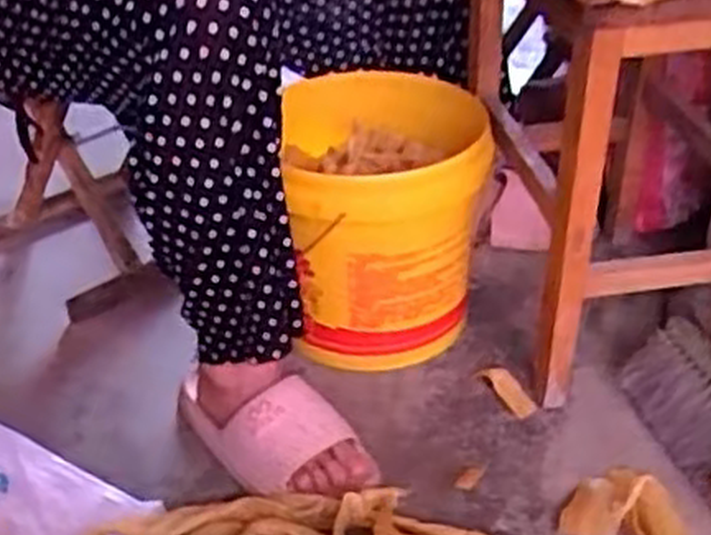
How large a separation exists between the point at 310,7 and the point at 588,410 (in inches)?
20.14

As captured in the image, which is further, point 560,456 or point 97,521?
point 560,456

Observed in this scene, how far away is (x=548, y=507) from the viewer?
88.2 centimetres

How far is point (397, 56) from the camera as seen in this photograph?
1.155 meters

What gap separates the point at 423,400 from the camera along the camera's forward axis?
1012mm

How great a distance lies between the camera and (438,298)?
40.56 inches

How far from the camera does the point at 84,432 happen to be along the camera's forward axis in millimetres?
984

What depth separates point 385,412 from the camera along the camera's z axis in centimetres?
100.1

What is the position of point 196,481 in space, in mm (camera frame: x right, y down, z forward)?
(-151, 203, 919)

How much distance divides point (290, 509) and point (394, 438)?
0.163 meters

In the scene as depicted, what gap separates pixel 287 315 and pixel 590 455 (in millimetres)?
323

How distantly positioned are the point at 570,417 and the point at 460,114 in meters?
0.335

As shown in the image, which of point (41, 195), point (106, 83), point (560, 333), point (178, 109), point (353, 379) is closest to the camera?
point (178, 109)

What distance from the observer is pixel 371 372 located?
3.427 ft

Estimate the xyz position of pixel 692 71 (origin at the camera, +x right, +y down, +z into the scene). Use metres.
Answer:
(0.380, -0.220, 1.146)

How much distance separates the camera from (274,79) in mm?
790

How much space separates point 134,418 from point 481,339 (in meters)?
0.386

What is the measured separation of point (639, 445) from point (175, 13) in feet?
1.892

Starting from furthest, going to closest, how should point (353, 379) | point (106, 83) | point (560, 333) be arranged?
point (353, 379), point (560, 333), point (106, 83)

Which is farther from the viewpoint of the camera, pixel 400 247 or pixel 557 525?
pixel 400 247

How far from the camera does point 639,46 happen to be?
779 mm

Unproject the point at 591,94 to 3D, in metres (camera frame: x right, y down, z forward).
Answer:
(0.182, -0.133, 0.779)

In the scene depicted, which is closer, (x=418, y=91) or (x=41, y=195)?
(x=418, y=91)
